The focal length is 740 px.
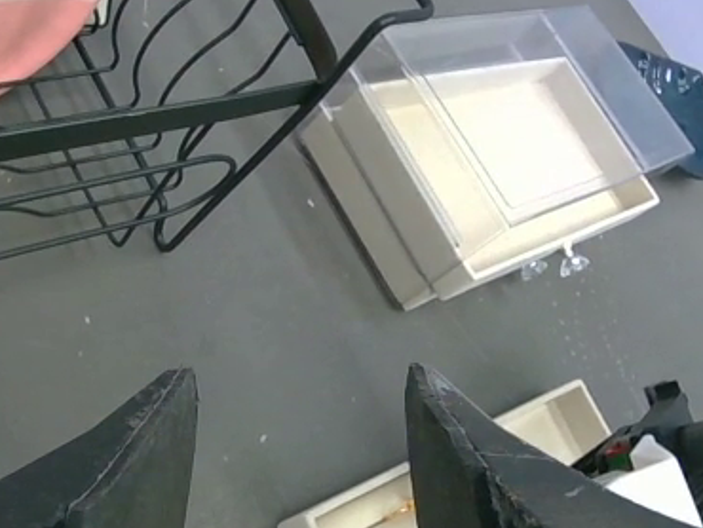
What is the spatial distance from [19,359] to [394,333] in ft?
0.719

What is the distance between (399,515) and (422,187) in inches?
6.98

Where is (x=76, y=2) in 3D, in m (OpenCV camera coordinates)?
(-0.136, -0.129, 0.361)

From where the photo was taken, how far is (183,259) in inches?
15.74

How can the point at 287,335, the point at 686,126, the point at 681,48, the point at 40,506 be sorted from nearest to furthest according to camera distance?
the point at 40,506, the point at 287,335, the point at 686,126, the point at 681,48

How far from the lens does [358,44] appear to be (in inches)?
10.55

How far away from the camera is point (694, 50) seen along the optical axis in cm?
91.2

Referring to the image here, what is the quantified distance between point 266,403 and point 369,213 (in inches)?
5.41

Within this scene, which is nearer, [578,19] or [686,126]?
[578,19]

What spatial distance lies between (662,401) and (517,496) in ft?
0.936

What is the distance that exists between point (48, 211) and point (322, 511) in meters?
0.198

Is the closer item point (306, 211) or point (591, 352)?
point (306, 211)

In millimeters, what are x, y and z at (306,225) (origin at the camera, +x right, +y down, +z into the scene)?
(-28, -24, 459)

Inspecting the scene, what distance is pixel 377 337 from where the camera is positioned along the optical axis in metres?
0.447

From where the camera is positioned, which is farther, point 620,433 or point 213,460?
point 213,460

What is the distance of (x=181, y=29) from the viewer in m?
0.481

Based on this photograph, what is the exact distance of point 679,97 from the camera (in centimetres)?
77.8

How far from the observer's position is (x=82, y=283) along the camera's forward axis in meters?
0.361

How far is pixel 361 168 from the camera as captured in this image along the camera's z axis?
0.451 meters

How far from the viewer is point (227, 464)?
1.172 feet

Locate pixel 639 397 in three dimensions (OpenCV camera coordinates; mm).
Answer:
(209, 98, 554)

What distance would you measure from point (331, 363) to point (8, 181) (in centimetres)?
19.7

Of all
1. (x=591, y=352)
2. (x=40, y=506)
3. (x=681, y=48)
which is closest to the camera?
(x=40, y=506)
